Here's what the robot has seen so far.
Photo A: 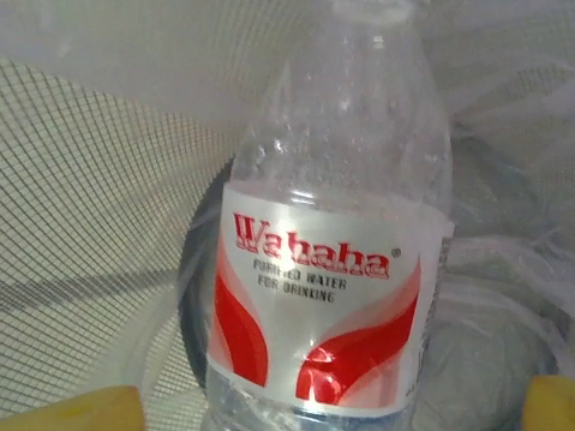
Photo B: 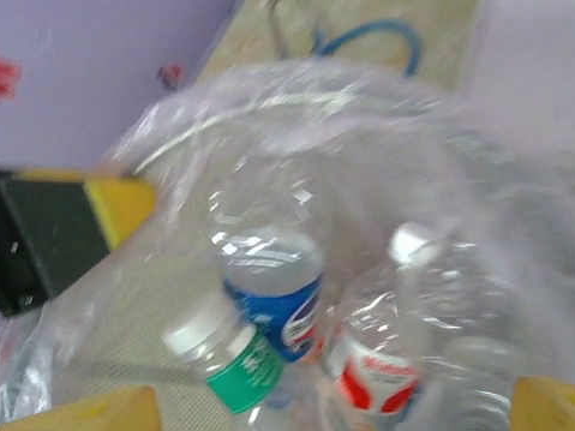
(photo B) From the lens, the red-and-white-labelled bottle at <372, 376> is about 0.28m away.
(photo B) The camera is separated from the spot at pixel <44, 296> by 0.22m.
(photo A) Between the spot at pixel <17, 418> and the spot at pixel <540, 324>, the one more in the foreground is the spot at pixel <17, 418>.
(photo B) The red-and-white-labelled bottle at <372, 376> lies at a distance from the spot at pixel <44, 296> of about 0.19m.
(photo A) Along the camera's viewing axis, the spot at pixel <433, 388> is 0.25m out.
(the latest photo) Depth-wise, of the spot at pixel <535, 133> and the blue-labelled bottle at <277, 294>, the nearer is the blue-labelled bottle at <277, 294>.
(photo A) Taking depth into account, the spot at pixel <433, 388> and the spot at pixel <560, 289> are 0.09m apart.
